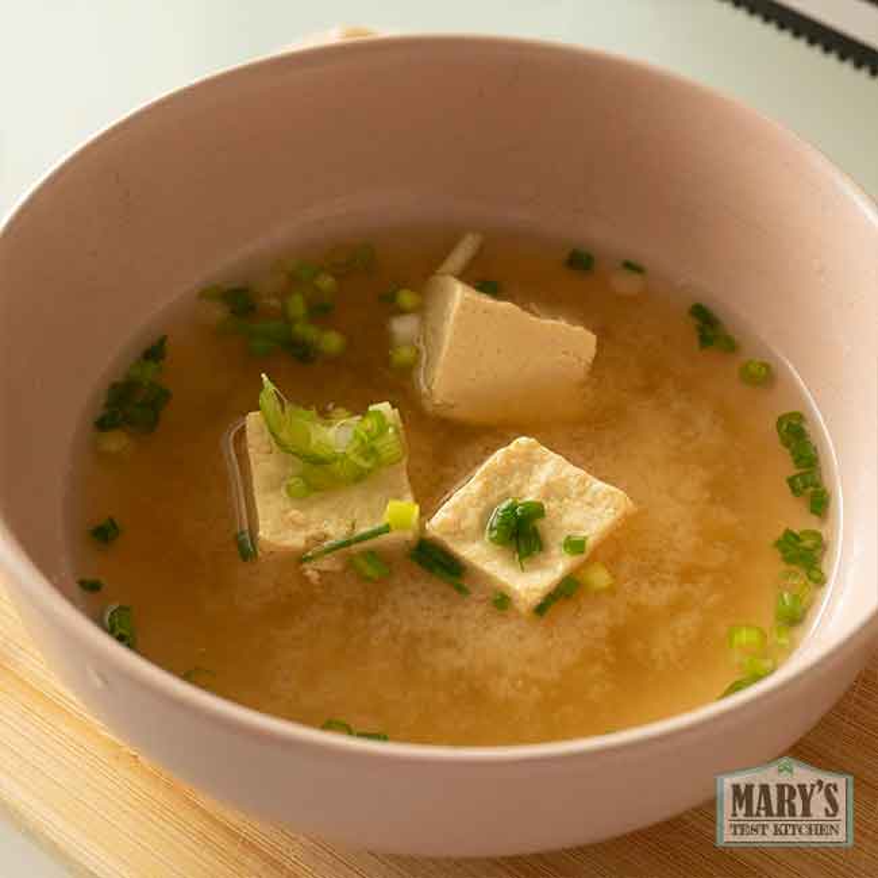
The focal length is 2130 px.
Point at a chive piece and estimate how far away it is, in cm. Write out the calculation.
Pixel: (345, 543)
Edges: (299, 559), (389, 526)
Apparent size = √((389 − 299)² + (559 − 526)²) = 96 px
True size ≈ 1.5 cm
Depth = focal length × true size ÷ apparent size = 2130 × 1.5 ÷ 96 = 33.3 cm
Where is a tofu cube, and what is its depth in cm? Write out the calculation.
Pixel: (559, 520)
Edges: (430, 536), (627, 496)
Apparent size = √((627 − 430)² + (536 − 496)²) = 201 px
True size ≈ 3.1 cm
Depth = focal length × true size ÷ apparent size = 2130 × 3.1 ÷ 201 = 32.9 cm
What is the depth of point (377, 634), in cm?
32.3
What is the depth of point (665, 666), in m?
0.32
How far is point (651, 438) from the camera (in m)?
0.36
